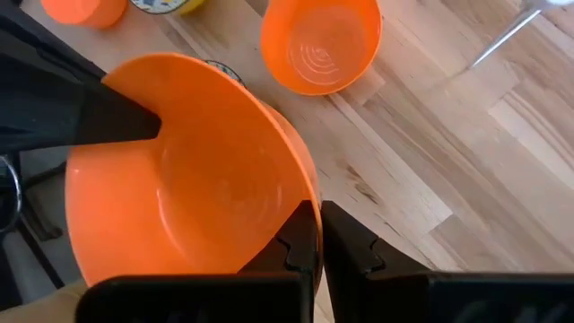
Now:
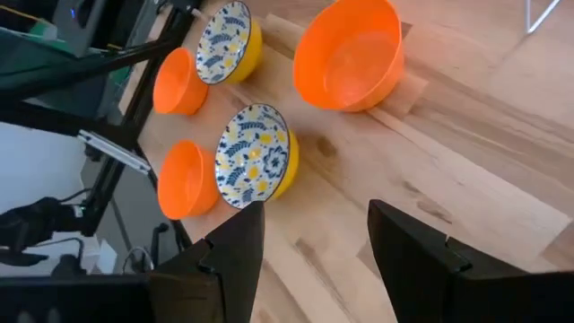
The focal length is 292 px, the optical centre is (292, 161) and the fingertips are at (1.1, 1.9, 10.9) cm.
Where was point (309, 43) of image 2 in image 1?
[280, 4]
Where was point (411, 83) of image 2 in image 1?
[371, 78]
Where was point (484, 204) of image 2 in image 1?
[403, 193]
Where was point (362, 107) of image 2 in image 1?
[325, 93]
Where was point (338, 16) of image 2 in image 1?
out of view
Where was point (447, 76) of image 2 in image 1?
[402, 83]
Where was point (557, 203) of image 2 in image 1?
[448, 202]
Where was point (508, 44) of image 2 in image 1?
[453, 70]
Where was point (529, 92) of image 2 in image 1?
[455, 116]
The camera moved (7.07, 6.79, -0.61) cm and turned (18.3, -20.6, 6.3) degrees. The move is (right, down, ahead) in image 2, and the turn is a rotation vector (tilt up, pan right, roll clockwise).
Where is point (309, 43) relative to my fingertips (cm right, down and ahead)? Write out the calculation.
Match in image 1: (280, 4)
Lens distortion: small
Corrected for the turn = (280, 4) rotated by (-18.3, 20.6, -6.3) degrees = (373, 103)
Disparity in x = 373 - 309 = 64 px
Pixels from centre = 373 - 292 = 81 px
Depth = (focal length · move right - pixels from centre · move ahead) / disparity = (292 · 7.07 - 81 · (-0.61)) / 64 = (2064.44 - (-49.41)) / 64 = 2113.85 / 64 = 33.0 cm
Right of the camera = (x - centre x) · depth / focal length = (309 - 292) · 33.0 / 292 = 1.9 cm
Down from the camera = (y - centre y) · depth / focal length = (43 - 161) · 33.0 / 292 = -13.3 cm
From the fingertips = (right, down, depth) - fingertips = (1.9, -13.3, 33.0) - (1.1, 1.9, 10.9) = (0.8, -15.2, 22.1) cm
Would closing now pinch that exact spot? no
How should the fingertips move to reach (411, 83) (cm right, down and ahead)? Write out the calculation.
Match in image 1: (371, 78)
Lens distortion: small
Corrected for the turn = (371, 78) rotated by (-18.3, 20.6, -6.3) degrees = (489, 153)
Disparity in x = 489 - 411 = 78 px
Pixels from centre = 489 - 292 = 197 px
Depth = (focal length · move right - pixels from centre · move ahead) / disparity = (292 · 7.07 - 197 · (-0.61)) / 78 = (2064.44 - (-120.17)) / 78 = 2184.61 / 78 = 28.0 cm
Right of the camera = (x - centre x) · depth / focal length = (411 - 292) · 28.0 / 292 = 11.4 cm
Down from the camera = (y - centre y) · depth / focal length = (83 - 161) · 28.0 / 292 = -7.5 cm
From the fingertips = (right, down, depth) - fingertips = (11.4, -7.5, 28.0) - (1.1, 1.9, 10.9) = (10.3, -9.4, 17.1) cm
Would closing now pinch that exact spot? no
